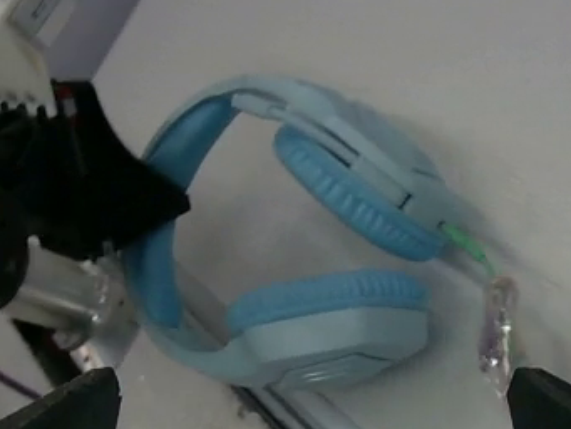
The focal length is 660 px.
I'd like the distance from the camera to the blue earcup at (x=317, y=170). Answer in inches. Measured from the camera, the blue earcup at (x=317, y=170) is 13.7 inches away.
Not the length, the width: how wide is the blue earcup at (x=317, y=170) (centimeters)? The breadth of the blue earcup at (x=317, y=170) is about 2.4 centimeters.
